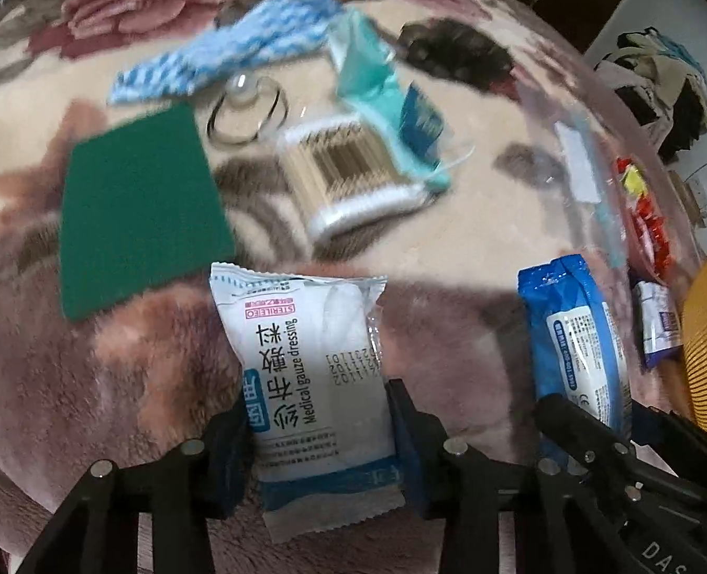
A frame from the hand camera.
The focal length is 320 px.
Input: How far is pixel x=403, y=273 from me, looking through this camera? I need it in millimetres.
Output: 178
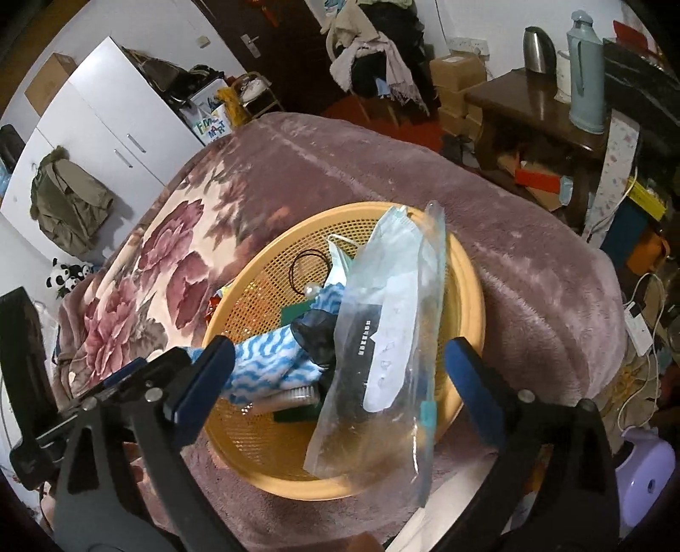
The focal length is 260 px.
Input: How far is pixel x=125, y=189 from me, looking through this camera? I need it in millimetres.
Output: 1303
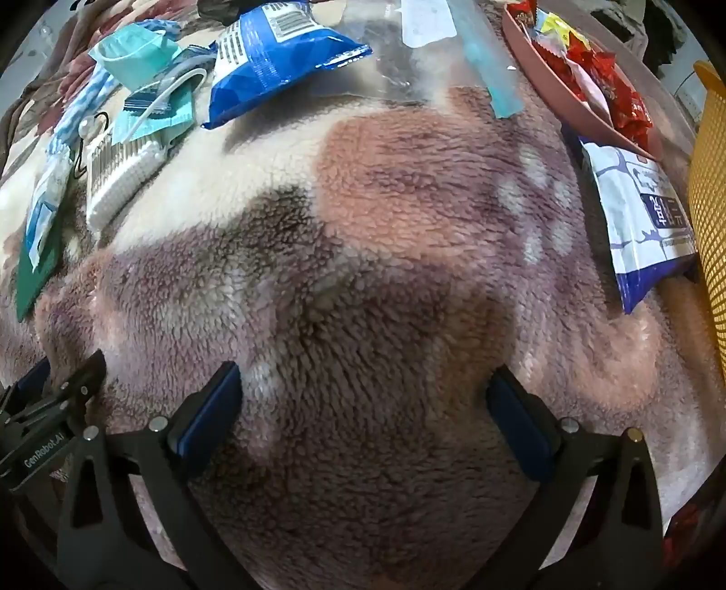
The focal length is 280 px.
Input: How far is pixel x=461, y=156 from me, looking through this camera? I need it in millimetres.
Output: 78
